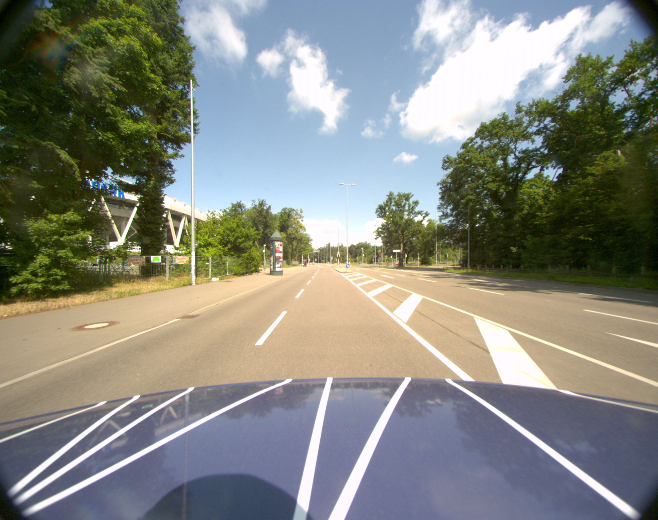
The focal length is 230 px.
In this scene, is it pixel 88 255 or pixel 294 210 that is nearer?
pixel 88 255

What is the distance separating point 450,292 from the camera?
11.6 metres

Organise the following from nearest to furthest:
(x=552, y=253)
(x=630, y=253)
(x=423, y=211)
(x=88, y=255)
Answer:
1. (x=88, y=255)
2. (x=630, y=253)
3. (x=552, y=253)
4. (x=423, y=211)

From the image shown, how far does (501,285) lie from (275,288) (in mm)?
14092

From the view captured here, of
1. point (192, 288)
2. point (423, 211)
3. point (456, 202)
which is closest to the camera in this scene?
point (192, 288)

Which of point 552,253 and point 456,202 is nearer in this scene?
point 552,253

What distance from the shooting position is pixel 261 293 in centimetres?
1288

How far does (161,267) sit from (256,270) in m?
14.4

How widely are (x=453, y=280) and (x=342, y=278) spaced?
31.5 ft

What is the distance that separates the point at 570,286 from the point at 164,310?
20992 mm

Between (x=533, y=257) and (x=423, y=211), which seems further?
(x=423, y=211)

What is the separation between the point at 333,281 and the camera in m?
19.5

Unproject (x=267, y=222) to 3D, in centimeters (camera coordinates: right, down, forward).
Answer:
(-1807, -1158, 6703)

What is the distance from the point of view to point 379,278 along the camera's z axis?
21790mm

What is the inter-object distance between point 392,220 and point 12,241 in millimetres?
46383

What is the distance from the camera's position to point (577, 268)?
2015cm

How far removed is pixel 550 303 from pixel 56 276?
18.1 meters

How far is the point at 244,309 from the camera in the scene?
27.9 feet

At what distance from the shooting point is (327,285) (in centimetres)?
1593

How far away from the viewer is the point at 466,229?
41238mm

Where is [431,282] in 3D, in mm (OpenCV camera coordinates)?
(7267, 1428, 16563)

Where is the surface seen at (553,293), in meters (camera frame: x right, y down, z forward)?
(10.28, 1.42, 10.63)

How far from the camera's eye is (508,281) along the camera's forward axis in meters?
17.1
